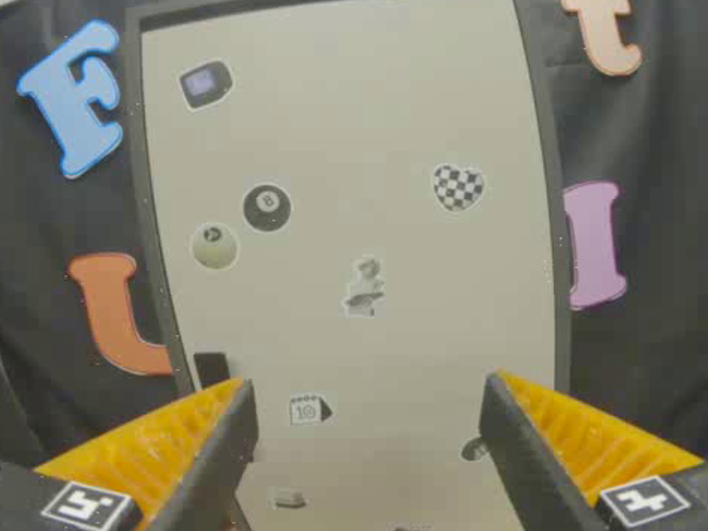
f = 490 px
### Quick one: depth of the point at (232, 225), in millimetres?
~401 mm

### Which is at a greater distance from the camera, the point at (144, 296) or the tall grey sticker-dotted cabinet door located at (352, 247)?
The point at (144, 296)

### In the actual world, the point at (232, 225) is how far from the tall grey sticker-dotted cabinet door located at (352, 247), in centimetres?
~10.2 cm

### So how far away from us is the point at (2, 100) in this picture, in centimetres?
~85.5 cm

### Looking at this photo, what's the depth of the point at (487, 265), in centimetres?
~40.3 cm

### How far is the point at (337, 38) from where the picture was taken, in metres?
~0.370 m

